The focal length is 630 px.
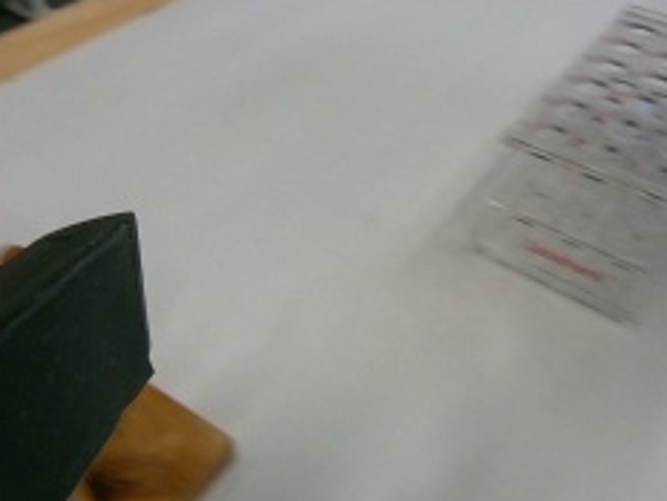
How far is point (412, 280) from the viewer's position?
0.296 meters

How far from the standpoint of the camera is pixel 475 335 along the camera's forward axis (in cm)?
27.3

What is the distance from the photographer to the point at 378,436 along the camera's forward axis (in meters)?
0.243

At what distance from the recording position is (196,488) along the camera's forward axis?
8.74 inches

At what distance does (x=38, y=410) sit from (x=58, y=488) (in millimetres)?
10

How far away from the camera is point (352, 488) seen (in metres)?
0.230

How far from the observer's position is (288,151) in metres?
0.366

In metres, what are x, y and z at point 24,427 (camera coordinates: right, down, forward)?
(-0.031, 0.018, 0.067)

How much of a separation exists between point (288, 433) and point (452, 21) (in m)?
0.353

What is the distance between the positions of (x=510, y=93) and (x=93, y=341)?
1.225 ft

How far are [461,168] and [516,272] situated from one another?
81 millimetres

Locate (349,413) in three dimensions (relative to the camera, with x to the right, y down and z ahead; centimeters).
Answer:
(0.7, 6.4, 25.0)

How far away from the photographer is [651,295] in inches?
11.19

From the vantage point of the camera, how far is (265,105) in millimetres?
399

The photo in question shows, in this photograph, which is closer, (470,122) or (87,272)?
(87,272)

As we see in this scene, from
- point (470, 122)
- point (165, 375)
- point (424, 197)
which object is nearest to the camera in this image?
point (165, 375)

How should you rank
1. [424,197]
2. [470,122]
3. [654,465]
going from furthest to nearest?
[470,122]
[424,197]
[654,465]

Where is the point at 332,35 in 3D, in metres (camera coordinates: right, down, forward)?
(0.000, -0.159, 0.457)

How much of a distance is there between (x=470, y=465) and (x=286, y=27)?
1.154 ft

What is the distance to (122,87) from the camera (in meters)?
0.415

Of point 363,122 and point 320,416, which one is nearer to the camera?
point 320,416

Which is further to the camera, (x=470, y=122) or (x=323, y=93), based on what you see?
(x=323, y=93)

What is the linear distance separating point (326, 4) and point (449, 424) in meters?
0.367
